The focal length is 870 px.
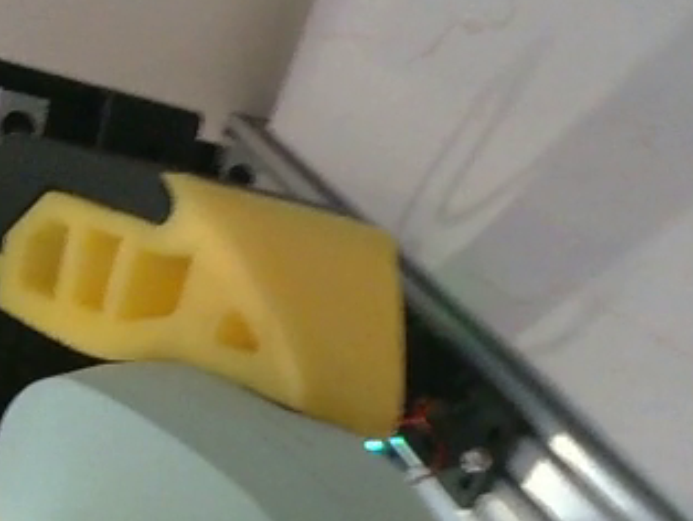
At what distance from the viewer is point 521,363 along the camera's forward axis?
48.4 cm

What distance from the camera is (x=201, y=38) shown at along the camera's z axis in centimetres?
71.0

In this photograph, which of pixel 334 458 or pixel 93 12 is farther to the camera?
pixel 93 12

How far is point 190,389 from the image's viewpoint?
8.7 centimetres

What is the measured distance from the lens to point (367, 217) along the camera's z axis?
0.604m

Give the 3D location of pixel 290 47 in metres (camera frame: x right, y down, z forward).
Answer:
(-0.050, -0.184, 0.756)

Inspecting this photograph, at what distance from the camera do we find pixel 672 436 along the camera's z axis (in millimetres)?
411

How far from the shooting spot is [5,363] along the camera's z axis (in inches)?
5.79

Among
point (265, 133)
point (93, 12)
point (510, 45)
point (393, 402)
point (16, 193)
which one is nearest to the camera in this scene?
point (393, 402)

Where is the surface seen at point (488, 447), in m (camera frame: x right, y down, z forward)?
(0.078, 0.104, 0.484)

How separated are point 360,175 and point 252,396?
0.529 m

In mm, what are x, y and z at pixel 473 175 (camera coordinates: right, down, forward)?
(75, -50, 528)

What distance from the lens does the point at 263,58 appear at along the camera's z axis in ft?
2.458

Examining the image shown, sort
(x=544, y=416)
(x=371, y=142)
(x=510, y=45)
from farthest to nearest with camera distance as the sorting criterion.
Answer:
(x=371, y=142) > (x=510, y=45) > (x=544, y=416)

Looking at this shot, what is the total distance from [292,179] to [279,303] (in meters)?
0.586

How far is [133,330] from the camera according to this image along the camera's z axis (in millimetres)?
107

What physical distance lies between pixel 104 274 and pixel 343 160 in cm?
52.3

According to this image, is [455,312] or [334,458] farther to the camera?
[455,312]

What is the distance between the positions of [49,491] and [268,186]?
0.617 metres

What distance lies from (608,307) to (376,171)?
0.685 ft

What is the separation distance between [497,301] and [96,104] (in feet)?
1.231

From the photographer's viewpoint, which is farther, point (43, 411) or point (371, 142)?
point (371, 142)

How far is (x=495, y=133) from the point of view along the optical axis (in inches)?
20.35
